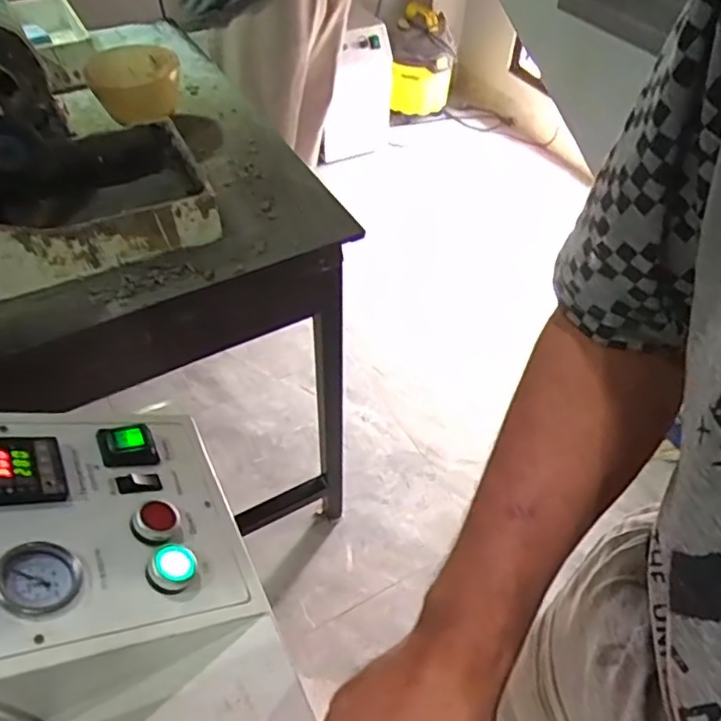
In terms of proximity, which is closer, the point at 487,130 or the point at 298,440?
the point at 298,440

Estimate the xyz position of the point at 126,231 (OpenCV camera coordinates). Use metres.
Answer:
(-0.259, -0.142, 0.675)

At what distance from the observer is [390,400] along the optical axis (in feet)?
5.147

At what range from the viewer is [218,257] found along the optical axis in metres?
0.710

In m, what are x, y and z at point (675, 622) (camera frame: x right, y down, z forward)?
(0.128, 0.107, 0.242)

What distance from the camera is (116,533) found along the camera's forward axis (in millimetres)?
388

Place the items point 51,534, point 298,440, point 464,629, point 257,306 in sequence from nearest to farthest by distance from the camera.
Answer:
1. point 464,629
2. point 51,534
3. point 257,306
4. point 298,440

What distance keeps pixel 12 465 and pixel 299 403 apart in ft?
3.846

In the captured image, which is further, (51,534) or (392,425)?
(392,425)

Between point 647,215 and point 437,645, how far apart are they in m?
0.230

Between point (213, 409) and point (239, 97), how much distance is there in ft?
2.580

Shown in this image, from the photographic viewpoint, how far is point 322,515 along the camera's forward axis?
1325 mm

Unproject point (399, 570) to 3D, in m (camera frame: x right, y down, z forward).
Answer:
(0.082, 0.442, 1.258)

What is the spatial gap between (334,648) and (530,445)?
972mm

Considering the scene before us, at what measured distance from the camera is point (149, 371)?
2.415 feet

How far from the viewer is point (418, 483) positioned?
1.405m

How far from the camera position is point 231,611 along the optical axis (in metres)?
0.389

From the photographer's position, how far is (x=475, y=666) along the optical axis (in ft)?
0.957

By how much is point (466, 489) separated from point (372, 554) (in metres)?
0.274

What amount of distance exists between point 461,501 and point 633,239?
3.755ft

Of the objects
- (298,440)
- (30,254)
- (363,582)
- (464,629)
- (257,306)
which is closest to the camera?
(464,629)

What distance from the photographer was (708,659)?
23.0cm

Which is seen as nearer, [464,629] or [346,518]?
[464,629]
